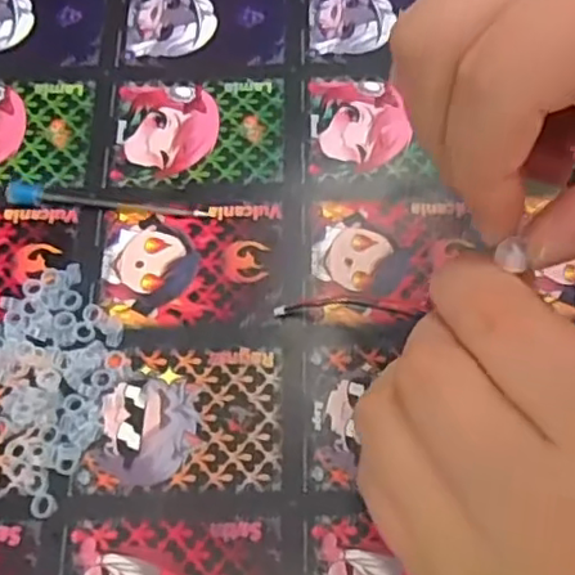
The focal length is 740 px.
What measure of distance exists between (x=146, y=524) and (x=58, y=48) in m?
0.23

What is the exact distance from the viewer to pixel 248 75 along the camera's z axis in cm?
36.1

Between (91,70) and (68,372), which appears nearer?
(68,372)

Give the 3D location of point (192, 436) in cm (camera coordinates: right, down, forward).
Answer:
(-3.8, 5.9, 30.9)

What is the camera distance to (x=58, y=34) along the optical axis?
1.217 ft

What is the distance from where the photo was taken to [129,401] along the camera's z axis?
0.32 metres

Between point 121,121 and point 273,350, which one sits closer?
point 273,350

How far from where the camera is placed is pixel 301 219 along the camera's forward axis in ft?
1.10

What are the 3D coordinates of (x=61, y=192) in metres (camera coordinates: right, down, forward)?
(-0.102, -0.044, 0.340)

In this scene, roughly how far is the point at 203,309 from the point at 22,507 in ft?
0.34

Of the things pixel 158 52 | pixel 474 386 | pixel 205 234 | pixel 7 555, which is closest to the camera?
pixel 474 386

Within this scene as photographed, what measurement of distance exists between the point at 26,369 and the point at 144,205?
3.40 inches

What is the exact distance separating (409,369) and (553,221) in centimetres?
4.6

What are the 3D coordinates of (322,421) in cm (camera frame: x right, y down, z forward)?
(1.5, 5.4, 31.0)

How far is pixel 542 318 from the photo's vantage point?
0.16m

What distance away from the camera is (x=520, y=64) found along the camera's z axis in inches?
5.44

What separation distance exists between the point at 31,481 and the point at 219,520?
2.97 inches

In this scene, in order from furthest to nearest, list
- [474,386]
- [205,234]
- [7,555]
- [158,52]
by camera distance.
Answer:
[158,52] → [205,234] → [7,555] → [474,386]

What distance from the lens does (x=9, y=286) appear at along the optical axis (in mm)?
331

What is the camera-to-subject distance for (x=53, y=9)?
1.227ft

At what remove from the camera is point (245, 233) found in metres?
0.34

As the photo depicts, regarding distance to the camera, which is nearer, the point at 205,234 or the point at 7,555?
the point at 7,555

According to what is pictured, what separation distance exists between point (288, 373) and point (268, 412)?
0.02m
